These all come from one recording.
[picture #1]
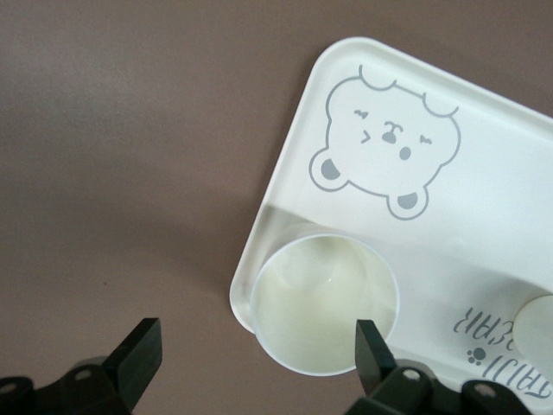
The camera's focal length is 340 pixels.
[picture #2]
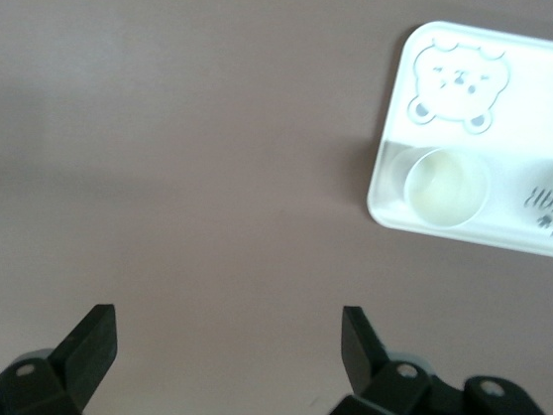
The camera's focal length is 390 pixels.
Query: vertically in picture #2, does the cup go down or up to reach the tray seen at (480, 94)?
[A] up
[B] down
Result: A
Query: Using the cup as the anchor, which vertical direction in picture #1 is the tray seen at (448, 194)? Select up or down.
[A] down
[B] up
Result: B
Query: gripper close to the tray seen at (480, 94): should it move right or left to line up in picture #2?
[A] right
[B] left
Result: A
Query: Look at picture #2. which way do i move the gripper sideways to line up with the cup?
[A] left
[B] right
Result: B
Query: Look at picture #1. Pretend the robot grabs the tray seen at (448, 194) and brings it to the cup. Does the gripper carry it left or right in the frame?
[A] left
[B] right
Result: A
